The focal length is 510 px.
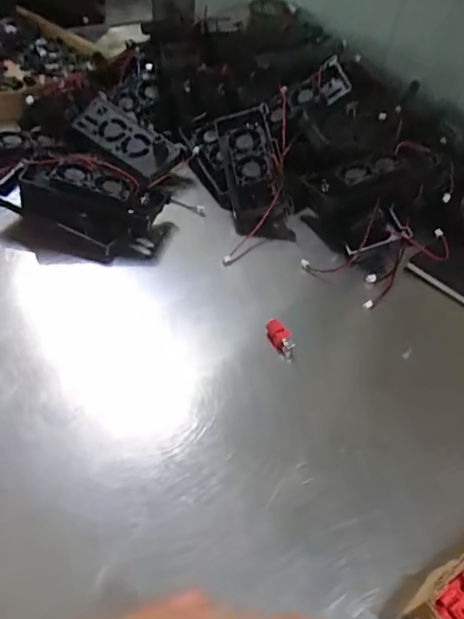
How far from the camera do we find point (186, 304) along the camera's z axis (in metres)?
0.50

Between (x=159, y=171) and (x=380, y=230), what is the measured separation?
27.6 centimetres

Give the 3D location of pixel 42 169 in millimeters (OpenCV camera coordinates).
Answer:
(-195, -143, 532)

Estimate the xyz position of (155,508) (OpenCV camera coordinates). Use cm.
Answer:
(-5.4, 14.0, 35.1)

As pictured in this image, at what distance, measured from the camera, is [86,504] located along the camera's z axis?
34.7cm

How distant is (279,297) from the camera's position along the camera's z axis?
534 mm

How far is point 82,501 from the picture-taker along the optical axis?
1.143 ft

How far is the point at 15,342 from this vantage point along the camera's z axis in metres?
0.45

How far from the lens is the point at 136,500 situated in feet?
1.16

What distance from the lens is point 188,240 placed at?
560 millimetres

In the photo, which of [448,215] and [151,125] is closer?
[448,215]

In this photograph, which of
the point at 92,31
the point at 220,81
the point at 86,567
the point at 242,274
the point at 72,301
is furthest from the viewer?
the point at 92,31

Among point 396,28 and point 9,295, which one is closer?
point 9,295

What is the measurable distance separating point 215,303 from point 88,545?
25.1 centimetres

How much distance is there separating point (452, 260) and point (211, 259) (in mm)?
275

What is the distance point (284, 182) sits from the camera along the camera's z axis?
58.9 centimetres

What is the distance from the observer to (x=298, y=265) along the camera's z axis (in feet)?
1.81

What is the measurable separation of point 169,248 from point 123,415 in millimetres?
222

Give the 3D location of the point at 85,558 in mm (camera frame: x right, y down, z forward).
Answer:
(-96, 163, 326)

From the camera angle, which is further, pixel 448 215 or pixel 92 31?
pixel 92 31

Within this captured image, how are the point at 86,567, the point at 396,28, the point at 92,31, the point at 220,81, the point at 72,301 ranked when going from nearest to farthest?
the point at 86,567
the point at 72,301
the point at 220,81
the point at 396,28
the point at 92,31

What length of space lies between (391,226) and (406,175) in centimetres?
6.8

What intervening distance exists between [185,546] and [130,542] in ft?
0.12
